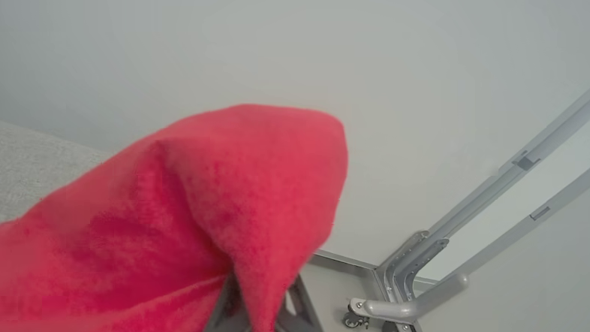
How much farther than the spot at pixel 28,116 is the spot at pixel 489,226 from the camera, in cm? 27.4 centimeters.
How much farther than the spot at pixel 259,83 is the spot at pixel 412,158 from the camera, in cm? 14.5 centimeters.
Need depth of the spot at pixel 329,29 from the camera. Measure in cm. 60.2 centimeters.
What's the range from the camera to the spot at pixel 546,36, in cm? 67.0 centimeters.
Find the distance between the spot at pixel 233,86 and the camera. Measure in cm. 61.7 centimeters.
